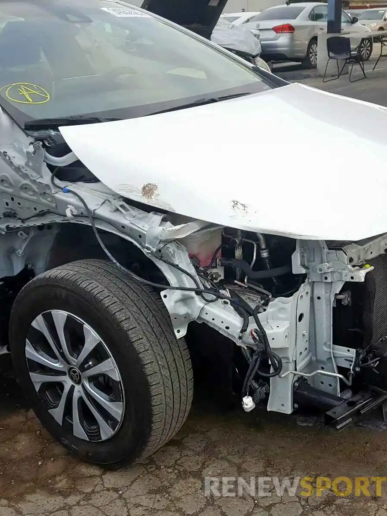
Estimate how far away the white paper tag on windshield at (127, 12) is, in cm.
366.2
